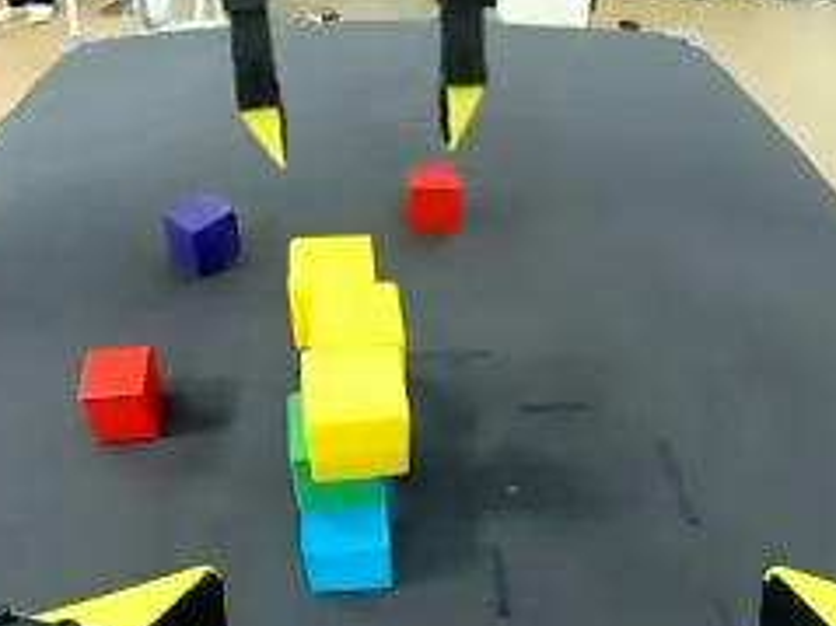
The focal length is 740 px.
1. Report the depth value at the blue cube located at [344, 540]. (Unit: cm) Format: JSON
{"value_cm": 24.0}
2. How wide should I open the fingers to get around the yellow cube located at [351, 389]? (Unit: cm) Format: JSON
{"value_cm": 2.9}
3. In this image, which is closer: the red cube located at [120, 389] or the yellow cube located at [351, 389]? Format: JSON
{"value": "yellow cube"}
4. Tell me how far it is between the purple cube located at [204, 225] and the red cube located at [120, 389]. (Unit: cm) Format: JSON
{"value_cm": 12.1}
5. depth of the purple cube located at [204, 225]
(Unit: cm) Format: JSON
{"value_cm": 36.7}
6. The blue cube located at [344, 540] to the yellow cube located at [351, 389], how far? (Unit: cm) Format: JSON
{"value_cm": 6.2}
